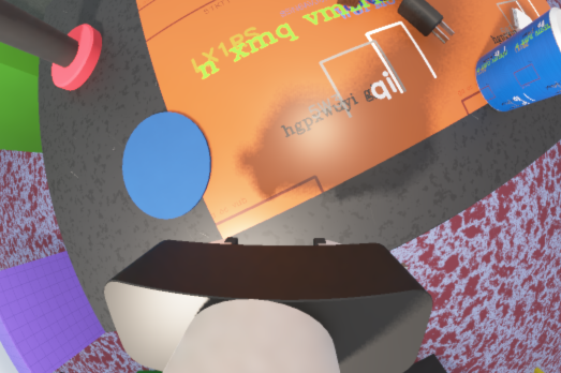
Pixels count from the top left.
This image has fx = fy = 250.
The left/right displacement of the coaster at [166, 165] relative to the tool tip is 10.6 cm left.
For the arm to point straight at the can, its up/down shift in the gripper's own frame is 13.5 cm up.
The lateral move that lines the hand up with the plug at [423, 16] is 13.4 cm right.
